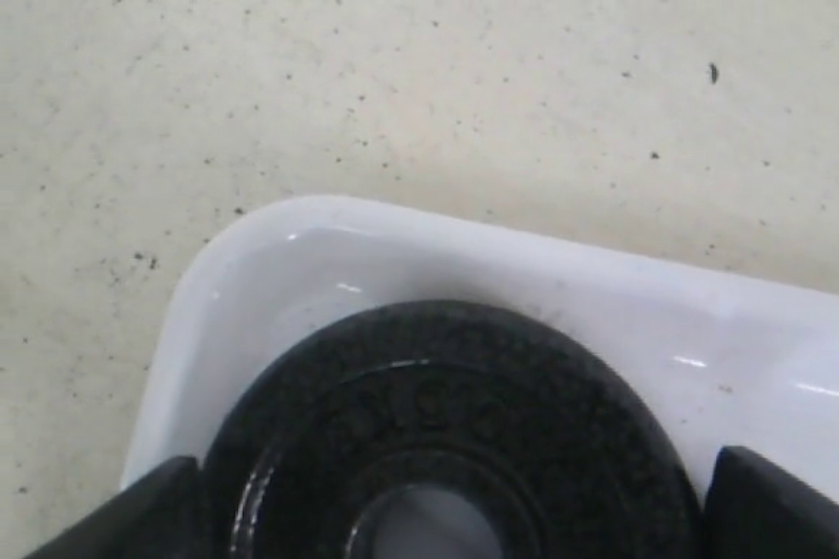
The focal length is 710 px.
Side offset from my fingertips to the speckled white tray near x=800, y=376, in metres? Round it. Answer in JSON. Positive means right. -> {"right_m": 0.06}
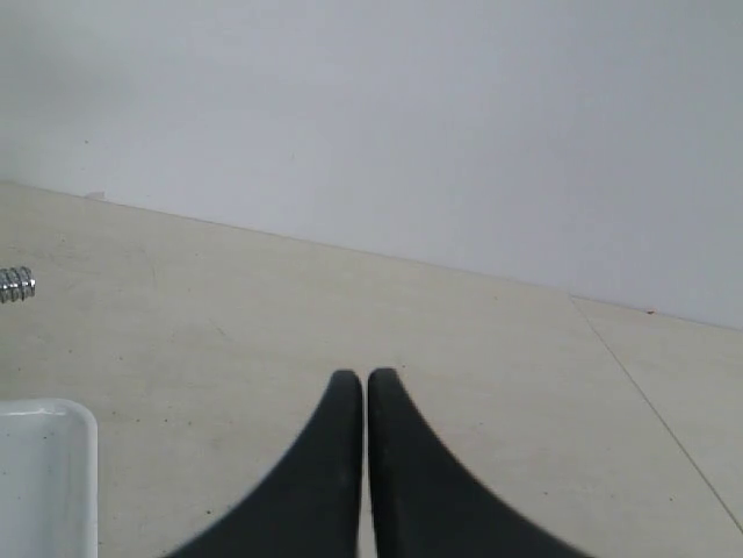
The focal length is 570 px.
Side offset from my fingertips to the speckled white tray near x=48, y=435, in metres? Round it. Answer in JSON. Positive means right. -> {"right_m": -0.20}
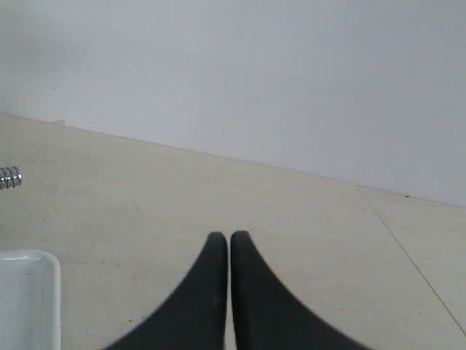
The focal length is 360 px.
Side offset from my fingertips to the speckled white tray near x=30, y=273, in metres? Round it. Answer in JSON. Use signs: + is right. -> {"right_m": -0.20}
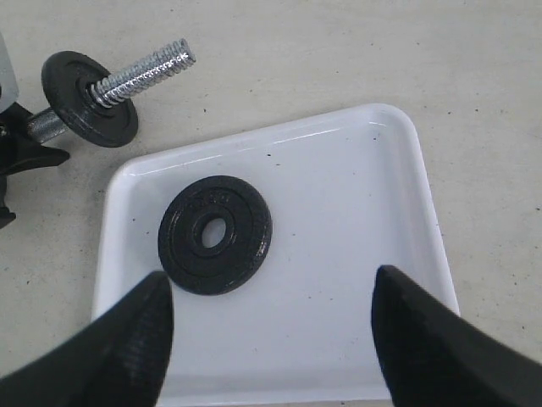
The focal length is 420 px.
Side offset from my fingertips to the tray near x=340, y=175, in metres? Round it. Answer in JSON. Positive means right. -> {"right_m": 0.05}
